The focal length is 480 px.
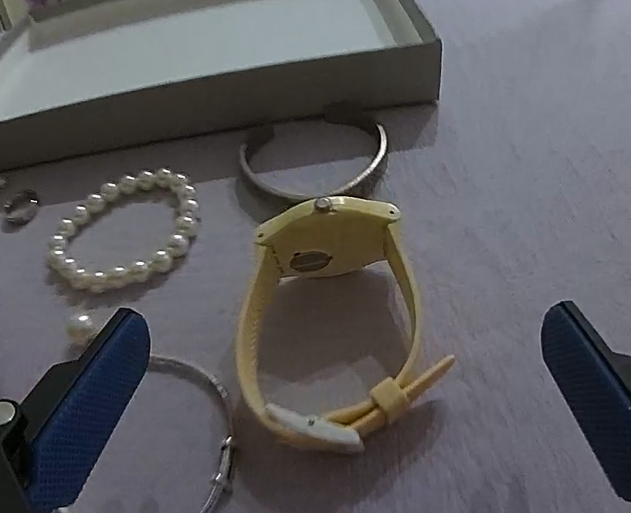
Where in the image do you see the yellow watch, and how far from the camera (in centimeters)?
[333,314], 16.5 centimeters

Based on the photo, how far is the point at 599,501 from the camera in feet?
0.36

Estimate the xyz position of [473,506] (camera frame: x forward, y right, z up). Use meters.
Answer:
(0.118, 0.042, -0.073)

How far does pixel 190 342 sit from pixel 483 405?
0.10 m

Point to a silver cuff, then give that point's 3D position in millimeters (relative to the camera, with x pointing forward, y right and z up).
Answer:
(313, 163), at (215, -1, 42)

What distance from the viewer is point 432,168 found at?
8.00 inches

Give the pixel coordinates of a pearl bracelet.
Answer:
[124, 240]

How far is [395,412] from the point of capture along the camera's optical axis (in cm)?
12.4

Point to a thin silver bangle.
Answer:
(163, 468)

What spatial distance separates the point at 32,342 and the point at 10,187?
0.381ft

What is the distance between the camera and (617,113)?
0.21 meters

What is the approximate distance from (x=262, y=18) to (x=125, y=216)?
0.20 metres

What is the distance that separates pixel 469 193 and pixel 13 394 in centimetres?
20.3

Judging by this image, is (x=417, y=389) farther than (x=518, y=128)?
No

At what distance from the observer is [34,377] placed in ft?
0.52

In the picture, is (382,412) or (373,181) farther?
(373,181)

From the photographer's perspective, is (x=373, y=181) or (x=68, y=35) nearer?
(x=373, y=181)

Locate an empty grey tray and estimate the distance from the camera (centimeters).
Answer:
(163,113), 22.2 centimeters

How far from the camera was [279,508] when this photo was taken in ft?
0.41

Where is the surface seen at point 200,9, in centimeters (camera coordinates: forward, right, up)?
(35.2, -10.0, 20.2)

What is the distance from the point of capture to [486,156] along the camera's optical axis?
0.667 feet

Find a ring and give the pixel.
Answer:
(22,207)

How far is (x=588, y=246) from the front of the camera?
0.17 meters
